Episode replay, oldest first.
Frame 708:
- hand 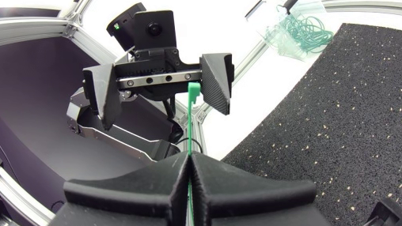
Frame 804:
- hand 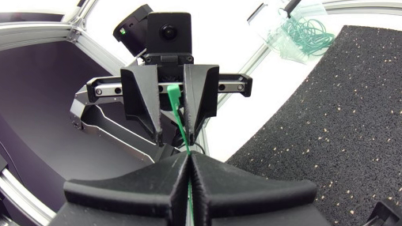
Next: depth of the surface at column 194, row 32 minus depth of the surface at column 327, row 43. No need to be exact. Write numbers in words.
thirty-three centimetres
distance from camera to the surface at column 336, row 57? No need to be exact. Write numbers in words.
thirty-three centimetres
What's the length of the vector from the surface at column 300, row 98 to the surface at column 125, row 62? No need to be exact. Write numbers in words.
sixty-nine centimetres
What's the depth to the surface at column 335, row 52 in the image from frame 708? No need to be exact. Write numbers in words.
thirty-three centimetres
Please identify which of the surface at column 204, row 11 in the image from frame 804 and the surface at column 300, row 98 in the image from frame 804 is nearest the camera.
the surface at column 300, row 98 in the image from frame 804
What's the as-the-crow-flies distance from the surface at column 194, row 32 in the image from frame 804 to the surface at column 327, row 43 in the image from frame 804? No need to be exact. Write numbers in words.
fifty-two centimetres
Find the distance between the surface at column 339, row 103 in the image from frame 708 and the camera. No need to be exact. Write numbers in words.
twenty-seven centimetres
